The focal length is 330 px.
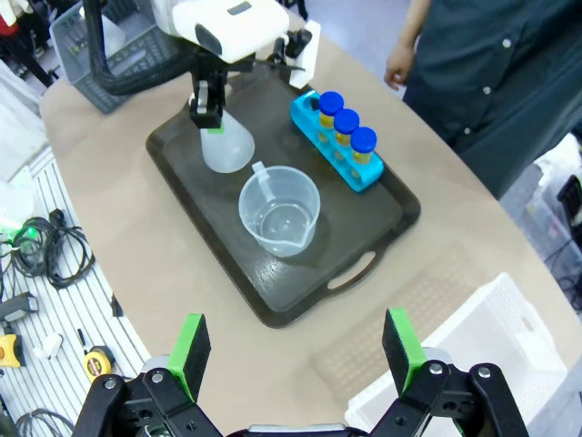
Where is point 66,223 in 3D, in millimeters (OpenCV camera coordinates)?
(-533, -3, 657)

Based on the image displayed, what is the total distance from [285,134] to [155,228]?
0.26 meters

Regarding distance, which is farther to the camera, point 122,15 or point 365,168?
point 122,15

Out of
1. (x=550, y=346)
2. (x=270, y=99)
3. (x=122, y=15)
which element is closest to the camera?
(x=550, y=346)

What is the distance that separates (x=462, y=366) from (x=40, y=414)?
0.90m

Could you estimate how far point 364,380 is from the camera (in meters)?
0.43

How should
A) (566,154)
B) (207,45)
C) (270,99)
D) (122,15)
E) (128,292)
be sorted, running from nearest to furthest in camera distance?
(207,45)
(128,292)
(270,99)
(122,15)
(566,154)

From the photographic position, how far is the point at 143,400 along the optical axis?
93mm

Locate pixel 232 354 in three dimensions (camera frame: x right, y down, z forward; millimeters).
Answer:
(-86, 187, 447)

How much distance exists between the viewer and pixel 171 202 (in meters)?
0.52

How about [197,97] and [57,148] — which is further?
[57,148]

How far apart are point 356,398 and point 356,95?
49.5 cm

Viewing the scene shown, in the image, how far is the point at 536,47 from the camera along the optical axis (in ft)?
1.15

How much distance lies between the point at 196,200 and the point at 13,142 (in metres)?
1.73

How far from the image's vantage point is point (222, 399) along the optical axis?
0.43 m

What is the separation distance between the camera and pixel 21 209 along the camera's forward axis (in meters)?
0.64

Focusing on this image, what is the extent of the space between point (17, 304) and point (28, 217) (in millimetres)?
224

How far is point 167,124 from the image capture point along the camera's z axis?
0.53 metres

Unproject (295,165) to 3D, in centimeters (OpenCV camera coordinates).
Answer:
(0.6, -9.4, 51.5)

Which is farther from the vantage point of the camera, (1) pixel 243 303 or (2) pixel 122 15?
(2) pixel 122 15

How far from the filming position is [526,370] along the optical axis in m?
0.40

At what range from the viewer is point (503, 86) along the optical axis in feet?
1.44

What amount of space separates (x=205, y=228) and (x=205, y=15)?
31.7cm
